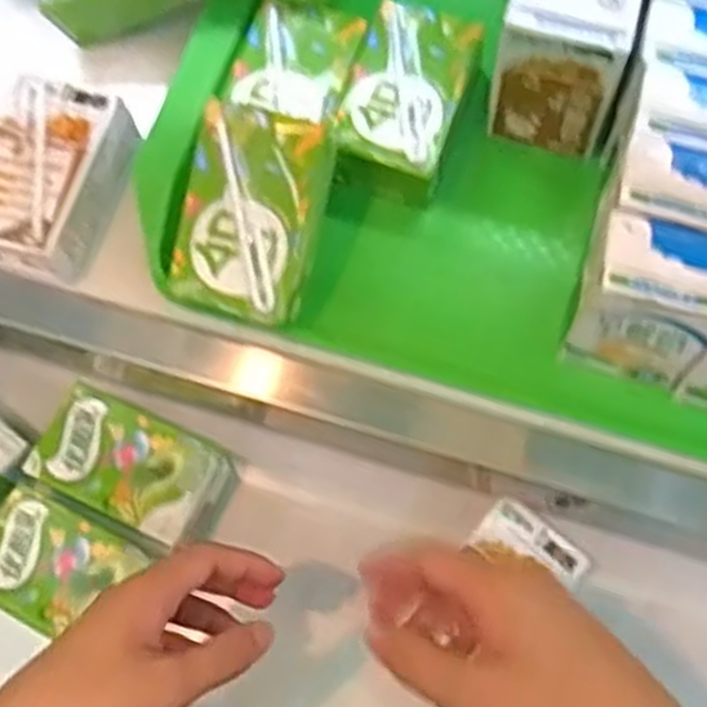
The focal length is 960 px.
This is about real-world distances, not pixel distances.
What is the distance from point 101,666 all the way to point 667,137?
34.8cm

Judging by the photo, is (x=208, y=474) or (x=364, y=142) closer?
(x=364, y=142)

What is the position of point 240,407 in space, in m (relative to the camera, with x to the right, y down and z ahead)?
(-0.072, 0.034, 0.626)

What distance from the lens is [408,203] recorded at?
0.554m

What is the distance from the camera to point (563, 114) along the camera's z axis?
53.8 cm

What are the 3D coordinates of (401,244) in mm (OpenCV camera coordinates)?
(29, -65, 567)

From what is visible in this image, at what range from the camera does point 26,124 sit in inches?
21.77

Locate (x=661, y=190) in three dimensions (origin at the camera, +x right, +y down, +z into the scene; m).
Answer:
(0.145, -0.077, 0.439)

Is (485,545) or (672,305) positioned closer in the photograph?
(672,305)

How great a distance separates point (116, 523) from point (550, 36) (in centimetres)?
37.3

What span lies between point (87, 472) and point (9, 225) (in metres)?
0.164

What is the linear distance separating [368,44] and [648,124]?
18.2 centimetres

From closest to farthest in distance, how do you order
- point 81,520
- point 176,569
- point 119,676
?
1. point 119,676
2. point 176,569
3. point 81,520

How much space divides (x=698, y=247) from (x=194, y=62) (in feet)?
1.027

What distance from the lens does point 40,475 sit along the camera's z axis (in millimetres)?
604

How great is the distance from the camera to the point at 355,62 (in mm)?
551

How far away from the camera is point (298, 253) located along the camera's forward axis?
0.501 meters

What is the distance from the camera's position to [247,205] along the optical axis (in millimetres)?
496

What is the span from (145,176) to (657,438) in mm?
327

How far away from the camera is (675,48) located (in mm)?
467

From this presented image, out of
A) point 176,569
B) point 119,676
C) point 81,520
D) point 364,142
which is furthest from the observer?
point 81,520

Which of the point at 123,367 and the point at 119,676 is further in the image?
the point at 123,367

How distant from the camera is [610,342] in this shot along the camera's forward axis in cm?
48.1
